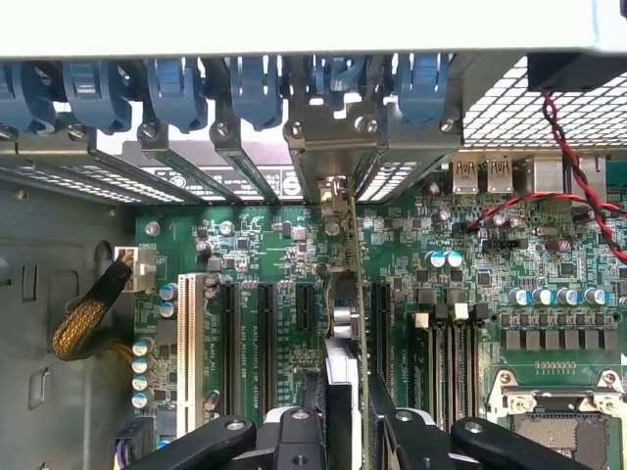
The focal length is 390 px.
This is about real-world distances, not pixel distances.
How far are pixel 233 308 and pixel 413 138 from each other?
0.467 feet

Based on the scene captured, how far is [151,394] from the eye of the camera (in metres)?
0.208

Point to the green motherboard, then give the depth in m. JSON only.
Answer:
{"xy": [470, 293], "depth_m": 0.211}

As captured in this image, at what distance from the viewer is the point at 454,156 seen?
0.189 metres

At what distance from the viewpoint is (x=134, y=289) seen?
7.55 inches

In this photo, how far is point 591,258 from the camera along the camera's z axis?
0.211 meters

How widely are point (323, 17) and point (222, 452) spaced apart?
9.6 cm

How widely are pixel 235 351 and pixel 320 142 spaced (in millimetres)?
143

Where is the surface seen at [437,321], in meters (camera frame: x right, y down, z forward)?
(0.064, 0.042, 0.196)

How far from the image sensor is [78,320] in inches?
5.69

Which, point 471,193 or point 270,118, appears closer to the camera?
point 270,118

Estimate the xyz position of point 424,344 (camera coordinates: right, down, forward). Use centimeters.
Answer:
(5.8, 5.4, 19.9)

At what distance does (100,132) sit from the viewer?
0.107m

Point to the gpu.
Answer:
(346, 293)

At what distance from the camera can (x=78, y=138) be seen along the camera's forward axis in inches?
4.14

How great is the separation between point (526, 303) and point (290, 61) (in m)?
0.179

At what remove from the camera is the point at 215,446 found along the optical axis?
0.092 m

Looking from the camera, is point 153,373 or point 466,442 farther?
point 153,373

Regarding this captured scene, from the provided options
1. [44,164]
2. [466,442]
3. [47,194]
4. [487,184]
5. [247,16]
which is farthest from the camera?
[487,184]
